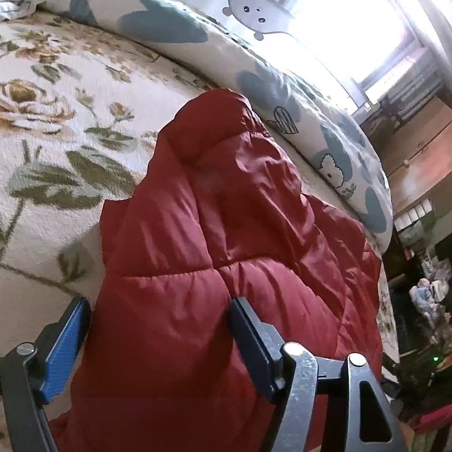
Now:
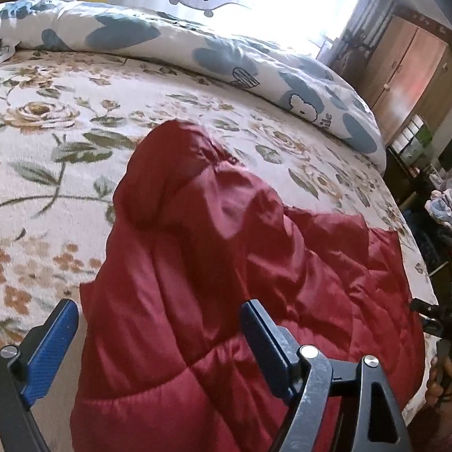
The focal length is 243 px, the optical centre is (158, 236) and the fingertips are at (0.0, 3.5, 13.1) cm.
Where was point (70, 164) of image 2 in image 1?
[31, 206]
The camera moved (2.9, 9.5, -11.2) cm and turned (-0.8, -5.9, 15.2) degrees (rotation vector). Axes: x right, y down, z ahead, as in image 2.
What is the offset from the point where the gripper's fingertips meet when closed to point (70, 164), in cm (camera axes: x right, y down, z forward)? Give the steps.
In image 1: (31, 206)
Lens distortion: too large to triangulate
Depth ≈ 30.2 cm
Right of the camera ≈ -11.9 cm
Down from the camera ≈ -9.7 cm
From the fingertips = (right, down, depth) - fingertips = (-11.9, -9.7, 30.2) - (0.0, 3.5, 13.1) = (-11.9, -13.2, 17.1) cm
Between the fingers? no
